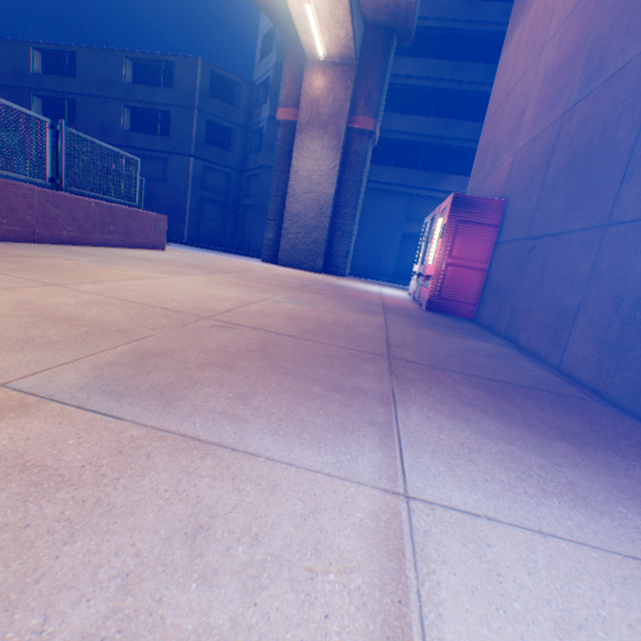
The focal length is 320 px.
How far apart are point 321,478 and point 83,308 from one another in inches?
88.5

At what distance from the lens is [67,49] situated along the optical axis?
73.2 feet

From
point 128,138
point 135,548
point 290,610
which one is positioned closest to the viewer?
point 290,610

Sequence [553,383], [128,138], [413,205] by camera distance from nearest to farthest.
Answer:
[553,383] → [413,205] → [128,138]

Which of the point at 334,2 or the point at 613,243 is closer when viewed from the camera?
the point at 613,243

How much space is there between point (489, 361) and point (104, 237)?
7.59 metres

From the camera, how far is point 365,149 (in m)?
10.1

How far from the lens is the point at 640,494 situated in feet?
4.05

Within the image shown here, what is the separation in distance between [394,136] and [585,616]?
22779 millimetres

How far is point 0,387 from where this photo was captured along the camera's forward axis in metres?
1.20

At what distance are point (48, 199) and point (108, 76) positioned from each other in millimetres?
24306

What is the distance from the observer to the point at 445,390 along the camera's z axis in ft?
6.50

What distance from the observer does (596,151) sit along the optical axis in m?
3.07

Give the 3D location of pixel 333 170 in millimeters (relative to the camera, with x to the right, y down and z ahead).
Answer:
(390, -4661, 9977)

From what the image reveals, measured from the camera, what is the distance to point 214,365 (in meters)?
1.75

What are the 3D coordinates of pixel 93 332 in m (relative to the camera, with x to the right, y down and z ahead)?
(-1.36, 0.07, 1.92)

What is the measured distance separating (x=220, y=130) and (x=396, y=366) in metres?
26.4

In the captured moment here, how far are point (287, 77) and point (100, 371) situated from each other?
1166 cm

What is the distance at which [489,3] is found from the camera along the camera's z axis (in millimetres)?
17719

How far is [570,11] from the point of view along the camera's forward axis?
427 cm

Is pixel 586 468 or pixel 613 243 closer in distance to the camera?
pixel 586 468

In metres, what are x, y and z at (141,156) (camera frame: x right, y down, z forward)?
(-12.85, -11.77, 23.03)

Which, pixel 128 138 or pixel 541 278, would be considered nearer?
pixel 541 278
